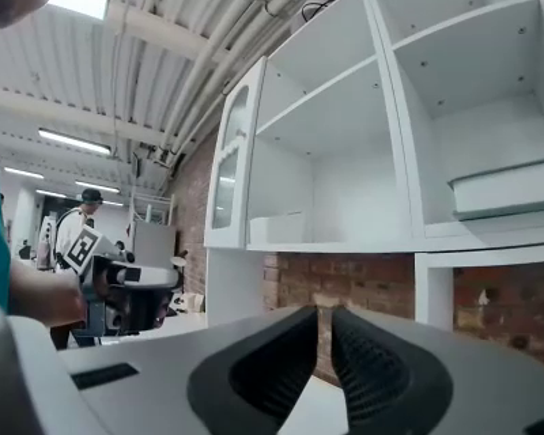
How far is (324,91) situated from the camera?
369mm

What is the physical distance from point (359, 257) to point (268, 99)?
0.583 m

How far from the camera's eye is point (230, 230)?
1.862 feet

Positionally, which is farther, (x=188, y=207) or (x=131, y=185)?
(x=131, y=185)

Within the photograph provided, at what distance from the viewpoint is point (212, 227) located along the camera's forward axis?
28.28 inches

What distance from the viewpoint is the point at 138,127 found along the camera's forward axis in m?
2.968

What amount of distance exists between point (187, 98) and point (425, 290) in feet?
7.154

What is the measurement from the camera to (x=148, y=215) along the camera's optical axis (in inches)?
100.40

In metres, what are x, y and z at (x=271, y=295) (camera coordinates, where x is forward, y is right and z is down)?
(0.933, -0.011, 0.361)

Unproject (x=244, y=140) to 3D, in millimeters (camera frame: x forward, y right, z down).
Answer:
(587, -87, -223)

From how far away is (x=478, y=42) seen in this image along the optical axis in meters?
0.155

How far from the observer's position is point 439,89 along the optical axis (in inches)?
10.98

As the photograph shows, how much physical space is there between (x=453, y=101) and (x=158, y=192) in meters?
5.183

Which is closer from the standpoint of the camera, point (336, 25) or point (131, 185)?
point (336, 25)

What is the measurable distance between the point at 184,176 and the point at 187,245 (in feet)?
4.211

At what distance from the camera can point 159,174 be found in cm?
401.8

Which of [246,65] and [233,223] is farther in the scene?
[246,65]

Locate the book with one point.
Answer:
(541,184)
